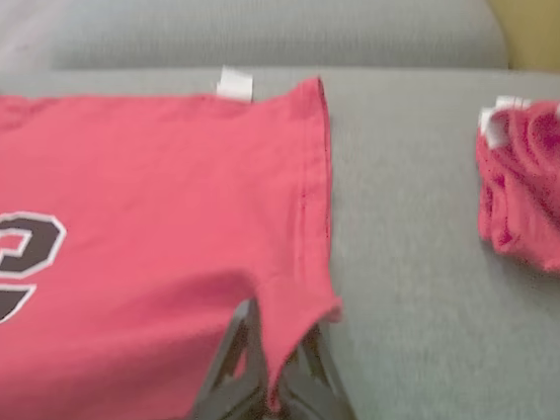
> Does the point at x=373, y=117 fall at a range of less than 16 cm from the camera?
no
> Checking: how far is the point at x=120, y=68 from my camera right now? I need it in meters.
roughly 0.586 m
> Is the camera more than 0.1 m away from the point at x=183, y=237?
yes
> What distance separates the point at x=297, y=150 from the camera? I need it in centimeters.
roughly 31.3 cm
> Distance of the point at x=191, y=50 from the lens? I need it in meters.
roughly 0.578 m
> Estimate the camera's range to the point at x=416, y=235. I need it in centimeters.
roughly 26.4 cm
